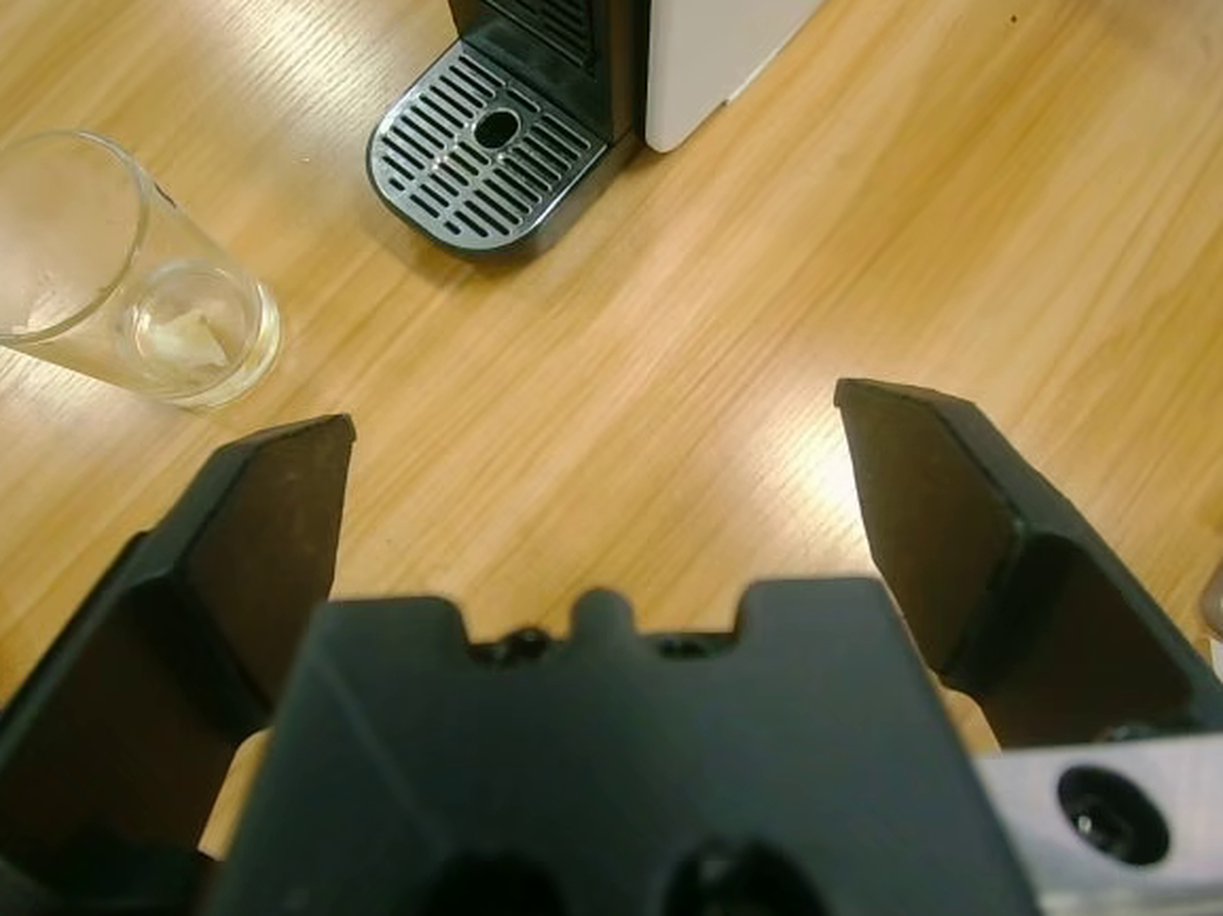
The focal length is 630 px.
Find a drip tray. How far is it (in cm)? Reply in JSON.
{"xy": [479, 161], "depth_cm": 25.3}
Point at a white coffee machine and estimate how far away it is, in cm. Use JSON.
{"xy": [610, 28], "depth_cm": 20.0}
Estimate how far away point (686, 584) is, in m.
0.240
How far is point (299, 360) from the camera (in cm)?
26.5
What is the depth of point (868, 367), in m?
0.254
